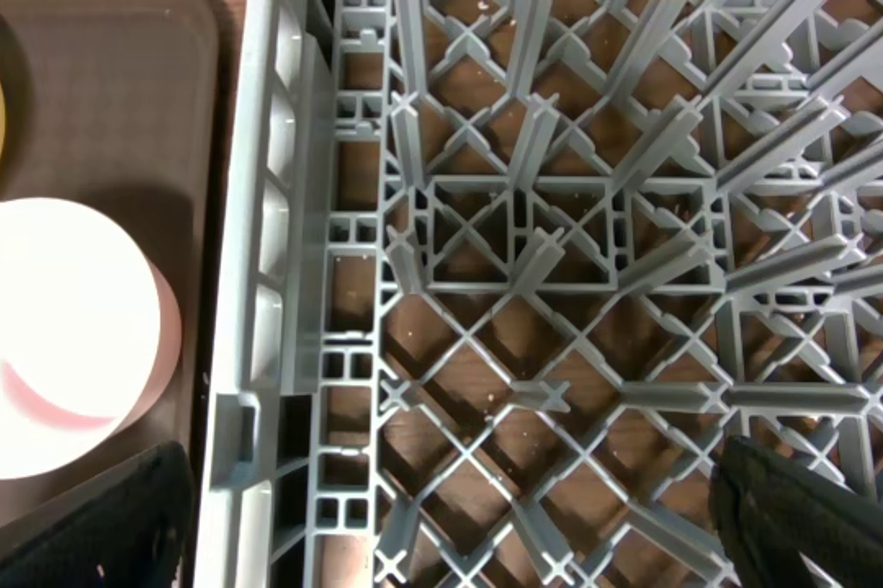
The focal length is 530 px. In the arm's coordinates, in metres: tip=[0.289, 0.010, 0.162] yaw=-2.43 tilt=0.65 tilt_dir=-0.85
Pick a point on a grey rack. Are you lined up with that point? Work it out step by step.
Grey rack: pixel (849, 255)
Spot straight below the gripper: (446, 439)
Error right in the picture ~ 0.143 m
Error up in the picture ~ 0.067 m
Picture right, in the arm's axes = (cos(yaw), sin(yaw)) = (cos(-2.43), sin(-2.43)) = (-0.757, -0.653)
Picture up, in the arm's axes = (-sin(yaw), cos(yaw)) = (0.653, -0.757)
Move = error right * picture right + error up * picture up = 0.143 * (-0.757, -0.653) + 0.067 * (0.653, -0.757) = (-0.064, -0.144) m
Goal = tip + move = (0.289, 0.010) + (-0.064, -0.144) = (0.225, -0.134) m
Length of the move = sqrt((-0.064)**2 + (-0.144)**2) = 0.158 m
Lined up (within 0.02 m)? 0.158 >= 0.02, so no
